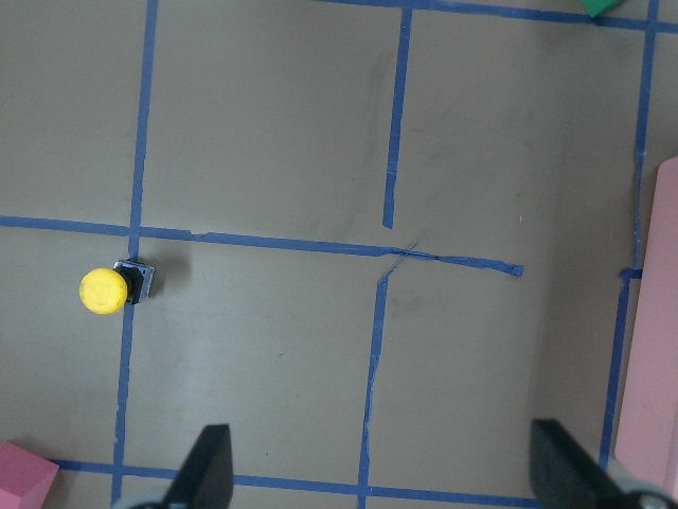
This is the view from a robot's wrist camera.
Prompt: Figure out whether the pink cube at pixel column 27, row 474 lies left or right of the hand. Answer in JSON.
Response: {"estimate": "left"}

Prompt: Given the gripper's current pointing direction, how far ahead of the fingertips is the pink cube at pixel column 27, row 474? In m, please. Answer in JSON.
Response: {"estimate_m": 0.273}

